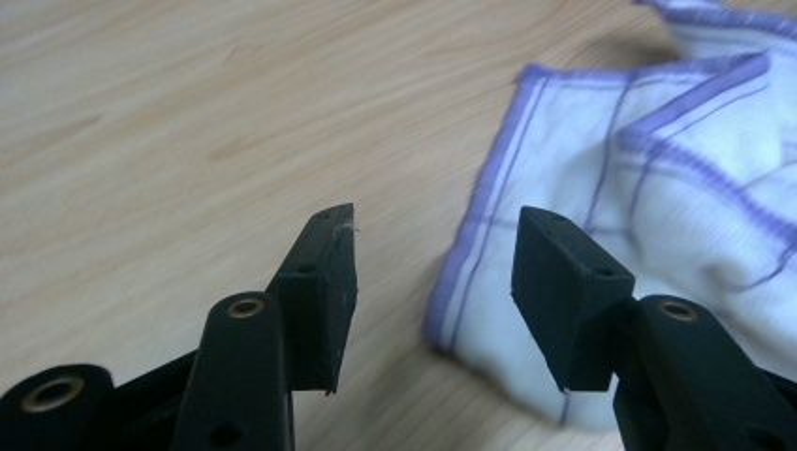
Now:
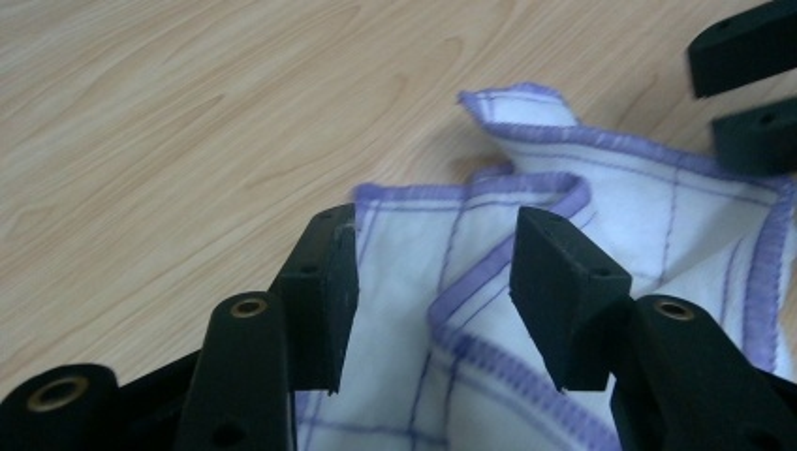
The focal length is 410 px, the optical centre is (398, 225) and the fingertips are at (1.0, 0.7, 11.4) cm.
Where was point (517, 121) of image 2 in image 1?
[704, 5]
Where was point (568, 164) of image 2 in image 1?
[743, 49]
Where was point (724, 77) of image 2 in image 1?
out of view
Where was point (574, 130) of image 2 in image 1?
[759, 15]
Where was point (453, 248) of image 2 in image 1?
[621, 113]
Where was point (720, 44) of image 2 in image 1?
out of view
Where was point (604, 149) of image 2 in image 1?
[783, 36]
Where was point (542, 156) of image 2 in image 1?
[718, 42]
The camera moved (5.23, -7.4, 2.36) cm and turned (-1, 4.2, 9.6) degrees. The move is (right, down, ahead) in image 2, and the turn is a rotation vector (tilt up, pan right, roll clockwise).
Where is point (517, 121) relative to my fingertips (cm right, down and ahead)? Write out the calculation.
In image 1: (704, 5)
Lens distortion: small
With the camera's turn undone = (704, 5) rotated by (1, -4.2, -9.6) degrees = (623, -38)
Disparity in y = -38 - 121 = -159 px
Pixels from centre = -38 - 225 = -263 px
Depth = (focal length × move down - pixels from centre × move ahead) / disparity = (410 × (-7.4) - (-263) × 2.36) / (-159) = (-3034 - (-620.68)) / (-159) = -2413.32 / (-159) = 15.2 cm
Right of the camera = (x - centre x) × depth / focal length = (517 - 398) × 15.2 / 410 = 4.4 cm
Down from the camera = (y - centre y) × depth / focal length = (121 - 225) × 15.2 / 410 = -3.9 cm
From the fingertips = (right, down, depth) - fingertips = (4.4, -3.9, 15.2) - (1.0, 0.7, 11.4) = (3.4, -4.6, 3.8) cm
Would closing now pinch that exact spot? no
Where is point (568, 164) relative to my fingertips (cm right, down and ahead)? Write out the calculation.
In image 1: (743, 49)
Lens distortion: small
With the camera's turn undone = (743, 49) rotated by (1, -4.2, -9.6) degrees = (665, 0)
Disparity in y = 0 - 164 = -164 px
Pixels from centre = 0 - 225 = -225 px
Depth = (focal length × move down - pixels from centre × move ahead) / disparity = (410 × (-7.4) - (-225) × 2.36) / (-164) = (-3034 - (-531)) / (-164) = -2503 / (-164) = 15.3 cm
Right of the camera = (x - centre x) × depth / focal length = (568 - 398) × 15.3 / 410 = 6.3 cm
Down from the camera = (y - centre y) × depth / focal length = (164 - 225) × 15.3 / 410 = -2.3 cm
From the fingertips = (right, down, depth) - fingertips = (6.3, -2.3, 15.3) - (1.0, 0.7, 11.4) = (5.3, -3.0, 3.9) cm
Would closing now pinch that exact spot? no
